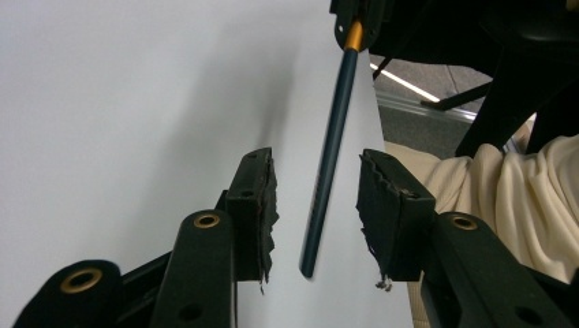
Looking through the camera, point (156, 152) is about 23.7 centimetres away.
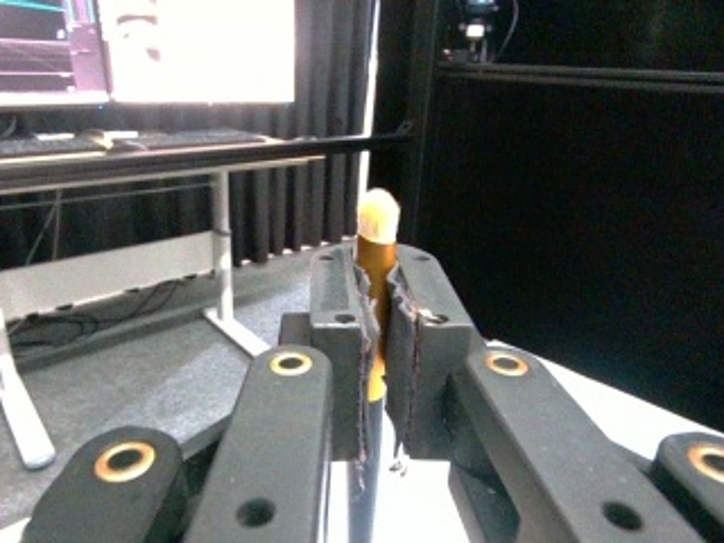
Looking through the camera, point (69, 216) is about 168.1 centimetres away.
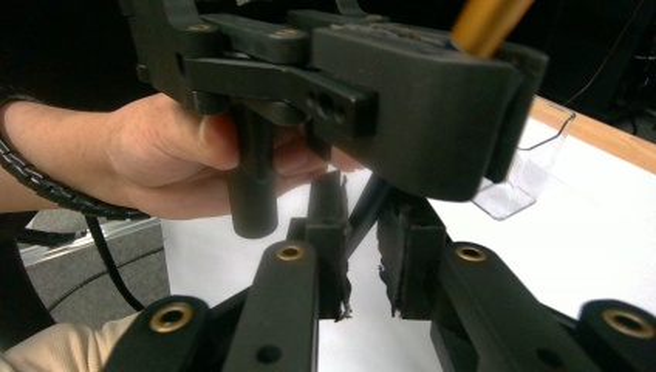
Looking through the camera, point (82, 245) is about 123.8 centimetres away.
